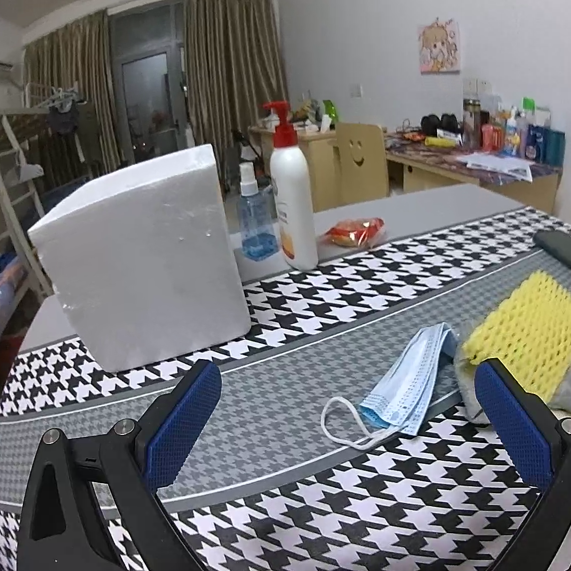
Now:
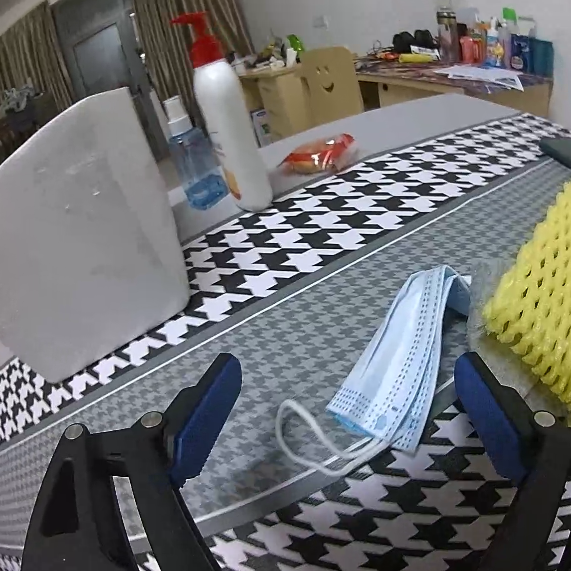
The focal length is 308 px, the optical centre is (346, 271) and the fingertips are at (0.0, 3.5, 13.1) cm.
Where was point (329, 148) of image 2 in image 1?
[365, 229]
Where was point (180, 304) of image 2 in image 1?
[242, 330]
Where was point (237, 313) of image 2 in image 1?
[291, 343]
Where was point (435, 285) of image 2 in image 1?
[436, 334]
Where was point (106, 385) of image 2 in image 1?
[168, 381]
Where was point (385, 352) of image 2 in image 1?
[400, 374]
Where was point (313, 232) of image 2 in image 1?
[349, 294]
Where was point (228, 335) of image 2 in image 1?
[284, 357]
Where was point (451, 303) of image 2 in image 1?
[445, 349]
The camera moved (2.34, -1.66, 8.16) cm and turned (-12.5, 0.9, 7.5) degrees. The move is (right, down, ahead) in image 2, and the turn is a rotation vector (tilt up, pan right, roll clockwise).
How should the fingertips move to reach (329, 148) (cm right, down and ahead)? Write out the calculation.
Match in image 1: (365, 229)
Lens distortion: small
Without the rotation = (365, 229) rotated by (12.5, -0.9, -7.5) degrees = (351, 156)
Disparity in x = 351 − 329 = 22 px
Pixels from centre = 351 − 346 = 5 px
Depth = (focal length × move right − pixels from centre × move ahead) ÷ disparity = (308 × 2.34 − 5 × 8.16) ÷ 22 = (720.72 − 40.8) ÷ 22 = 679.92 ÷ 22 = 30.9 cm
Right of the camera ≈ -1.8 cm
Down from the camera ≈ -13.1 cm
Offset = (right, down, depth) − fingertips = (-1.8, -13.1, 30.9) − (0.0, 3.5, 13.1) = (-1.8, -16.6, 17.8) cm
Between the fingers? no
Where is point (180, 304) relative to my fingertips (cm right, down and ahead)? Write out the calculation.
Match in image 1: (242, 330)
Lens distortion: too large to triangulate
Depth ≈ 19.8 cm
Right of the camera ≈ -12.0 cm
Down from the camera ≈ 2.4 cm
Offset = (right, down, depth) − fingertips = (-12.0, 2.4, 19.8) − (0.0, 3.5, 13.1) = (-12.0, -1.1, 6.7) cm
Between the fingers? no
